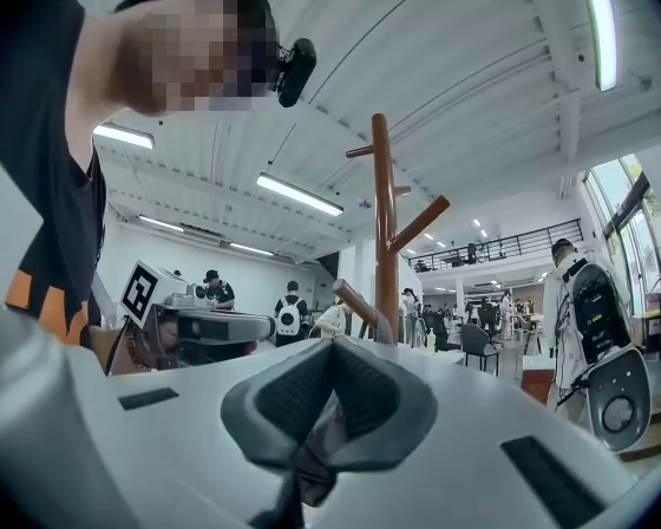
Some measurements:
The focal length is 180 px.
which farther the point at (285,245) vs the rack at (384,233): point at (285,245)
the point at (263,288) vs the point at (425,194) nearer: point at (425,194)
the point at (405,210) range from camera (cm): 261
